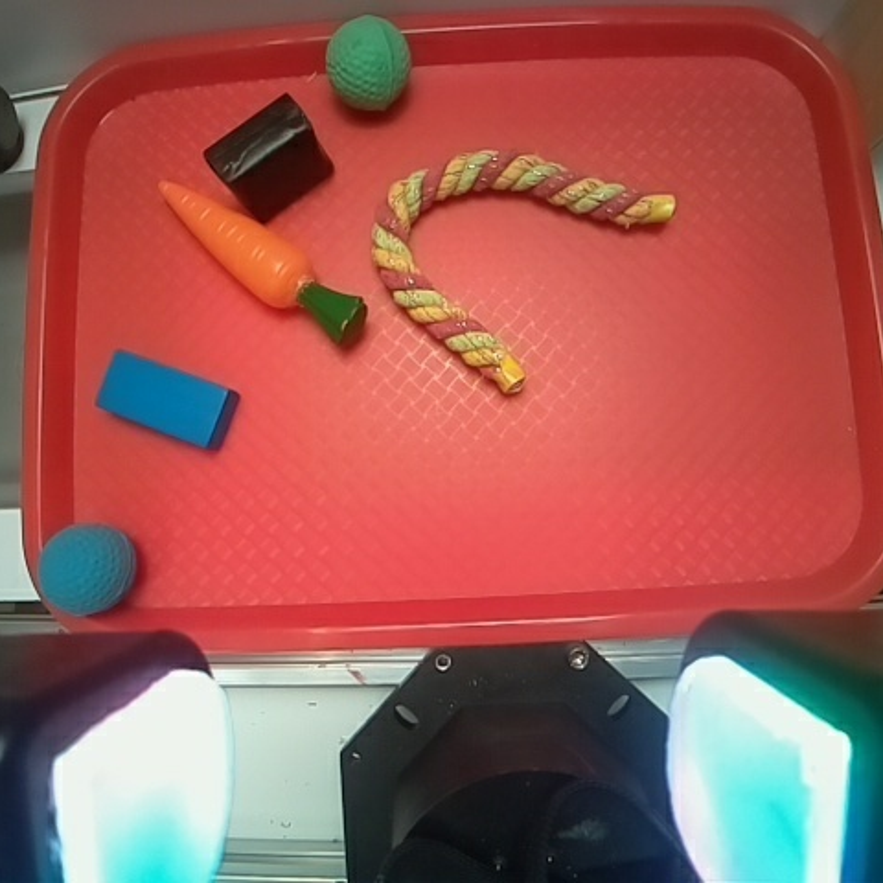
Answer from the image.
the black box at [269, 159] width, estimated: 46 mm
point-to-point distance the black box at [269, 159]–the red tray at [791, 366]: 262 mm
real distance the blue block at [168, 400] to the carrot at [249, 260]: 75 mm
